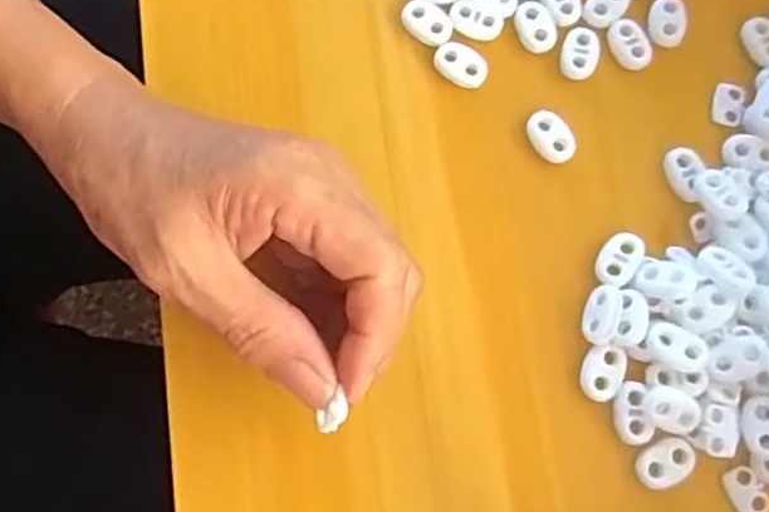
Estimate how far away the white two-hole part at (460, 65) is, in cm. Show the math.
Edges: (437, 48), (484, 81)
Real size ≈ 2.4 cm
Apparent size = √((484 - 437)² + (81 - 48)²) = 57 px
Focal length ≈ 780 px
Distance = focal length · real size / apparent size = 780 · 2.4 / 57 = 32.8 cm
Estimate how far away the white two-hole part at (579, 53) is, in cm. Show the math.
Edges: (579, 26), (579, 80)
Real size ≈ 2.3 cm
Apparent size = 80 - 26 = 54 px
Distance = focal length · real size / apparent size = 780 · 2.3 / 54 = 33.2 cm
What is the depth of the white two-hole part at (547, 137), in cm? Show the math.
Edges: (550, 110), (550, 164)
Real size ≈ 2.2 cm
Apparent size = 164 - 110 = 54 px
Distance = focal length · real size / apparent size = 780 · 2.2 / 54 = 31.8 cm
